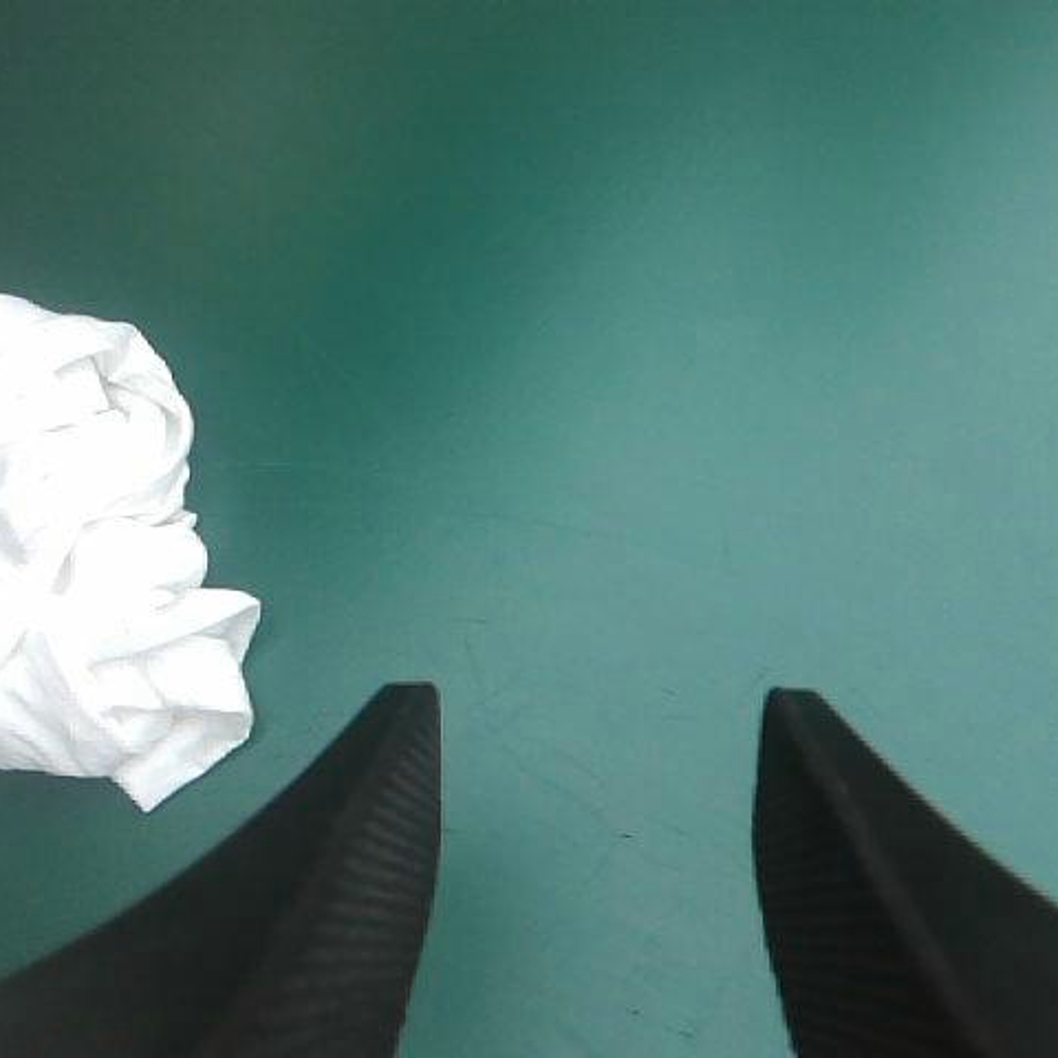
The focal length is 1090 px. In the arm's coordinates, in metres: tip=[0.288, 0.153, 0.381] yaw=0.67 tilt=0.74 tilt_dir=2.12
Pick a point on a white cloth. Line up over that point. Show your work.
White cloth: at (54, 629)
Spot straight below the gripper: (491, 857)
Offset right in the picture ≈ -0.161 m
Offset up in the picture ≈ 0.074 m
Picture right, in the arm's axes = (cos(yaw), sin(yaw)) = (cos(0.67), sin(0.67)) = (0.784, 0.621)
Picture up, in the arm's axes = (-sin(yaw), cos(yaw)) = (-0.621, 0.784)
Move = offset right * picture right + offset up * picture up = -0.161 * (0.784, 0.621) + 0.074 * (-0.621, 0.784) = (-0.172, -0.042) m
Goal = tip + move = (0.288, 0.153) + (-0.172, -0.042) = (0.116, 0.111) m
Distance to move = sqrt((-0.172)^2 + (-0.042)^2) = 0.177 m
Lined up before the move (within 0.02 m)? 0.177 >= 0.02, so no
